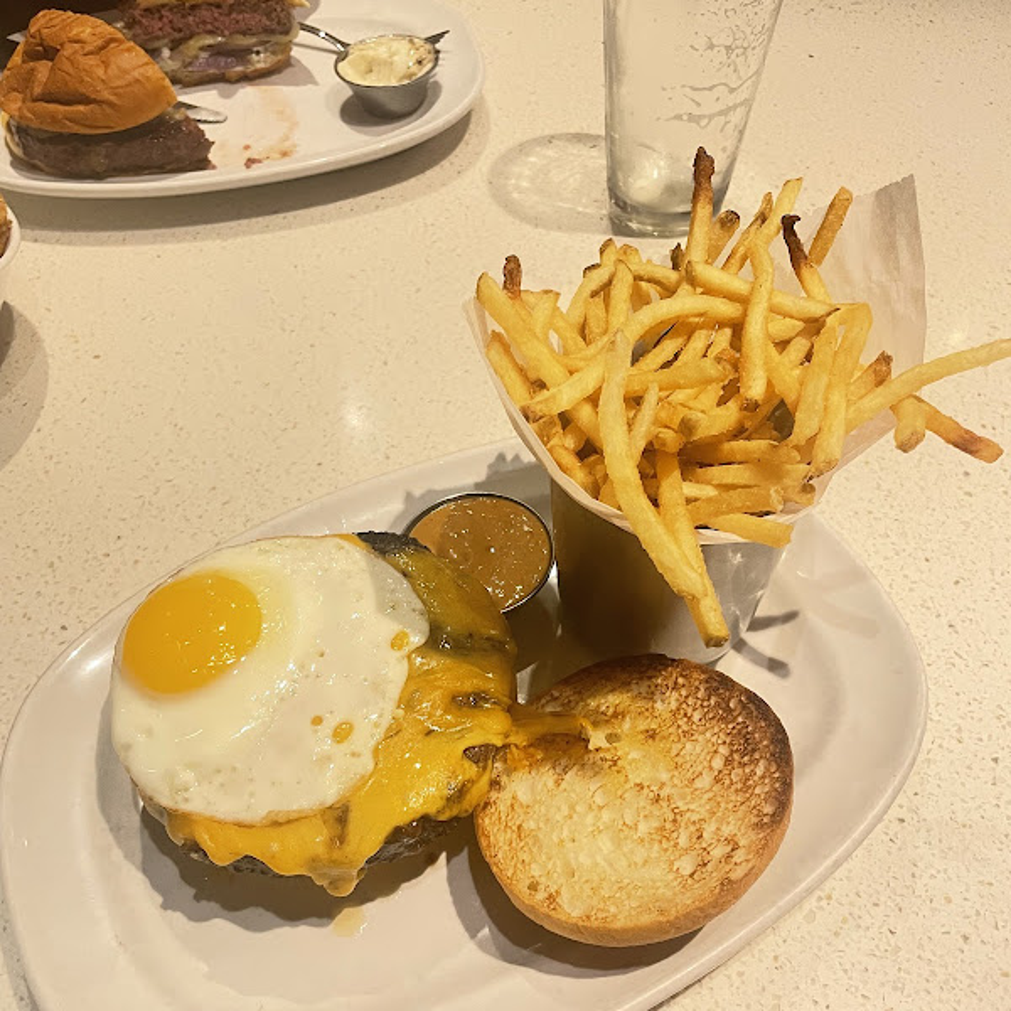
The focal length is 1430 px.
(1) Please tell me the depth of the spot at pixel (x=354, y=629) as seen from the camera.
Solution: 46.6 cm
(2) Say whether the melted cheddar cheese is located less than 90 cm from the camera that shot this. Answer yes or no.
Solution: yes
(3) Tell me if the spot at pixel (x=460, y=716) is nearer to the camera than 30 cm. Answer yes or no.
Solution: no
(4) Assess if the spot at pixel (x=885, y=486) is at a larger distance from the camera than the sesame-free brioche bun located at (x=641, y=804). Answer yes or no.
Solution: yes
(5) Depth to the white paper fry liner, please.
Solution: 50.6 cm
(6) Guess how far the fried egg is from the lens.
Solution: 45.0 cm
